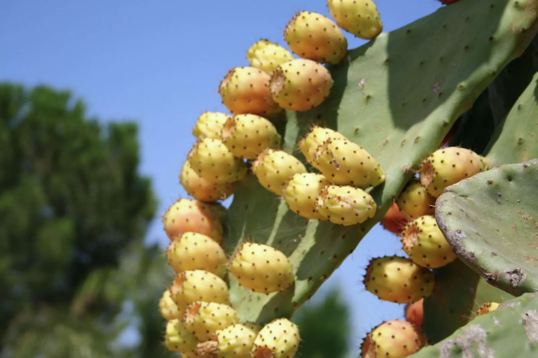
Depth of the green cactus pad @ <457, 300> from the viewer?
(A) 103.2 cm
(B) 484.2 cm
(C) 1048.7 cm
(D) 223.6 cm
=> (A) 103.2 cm
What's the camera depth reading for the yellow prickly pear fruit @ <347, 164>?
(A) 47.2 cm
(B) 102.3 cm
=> (B) 102.3 cm
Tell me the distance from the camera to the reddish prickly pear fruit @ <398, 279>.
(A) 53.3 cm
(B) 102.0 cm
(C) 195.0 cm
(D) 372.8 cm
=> (B) 102.0 cm
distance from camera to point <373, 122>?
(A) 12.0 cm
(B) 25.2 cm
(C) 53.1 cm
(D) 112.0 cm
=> (D) 112.0 cm
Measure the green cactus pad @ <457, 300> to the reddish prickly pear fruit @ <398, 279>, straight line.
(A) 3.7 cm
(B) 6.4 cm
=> (B) 6.4 cm
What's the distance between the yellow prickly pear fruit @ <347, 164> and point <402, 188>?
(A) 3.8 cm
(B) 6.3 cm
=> (B) 6.3 cm
